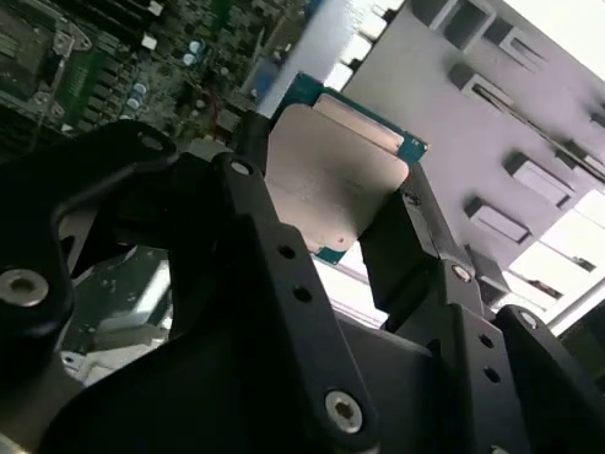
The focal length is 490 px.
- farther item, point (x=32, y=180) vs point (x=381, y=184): point (x=381, y=184)
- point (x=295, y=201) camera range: 14.7 centimetres
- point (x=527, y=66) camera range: 31.5 centimetres
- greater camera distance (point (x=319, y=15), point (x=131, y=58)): point (x=131, y=58)
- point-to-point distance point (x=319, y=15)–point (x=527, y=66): 20.9 centimetres
